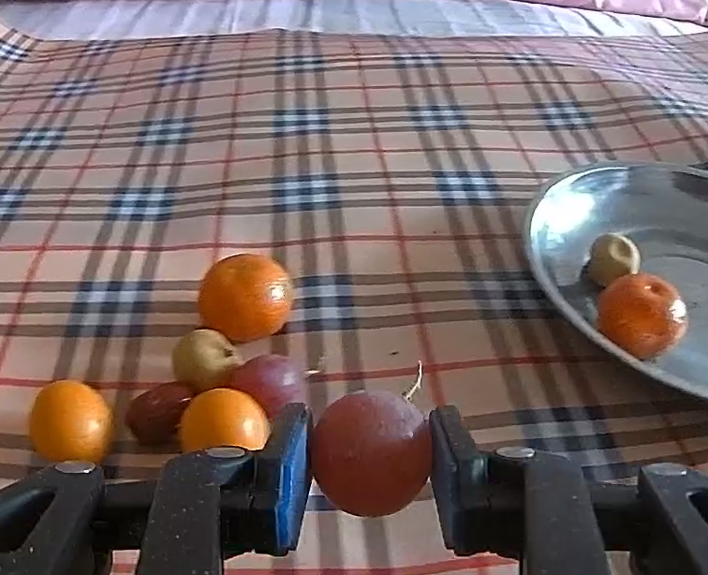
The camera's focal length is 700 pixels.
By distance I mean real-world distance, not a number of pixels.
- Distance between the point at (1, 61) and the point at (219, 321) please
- I get 474 mm.
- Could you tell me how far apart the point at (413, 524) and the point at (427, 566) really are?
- About 20 mm apart.
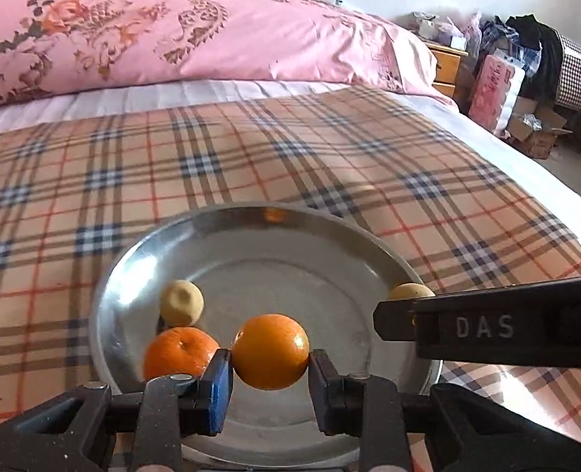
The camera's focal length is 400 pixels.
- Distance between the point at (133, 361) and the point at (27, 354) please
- I get 76 mm.
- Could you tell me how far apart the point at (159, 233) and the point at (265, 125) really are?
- About 253 mm apart.
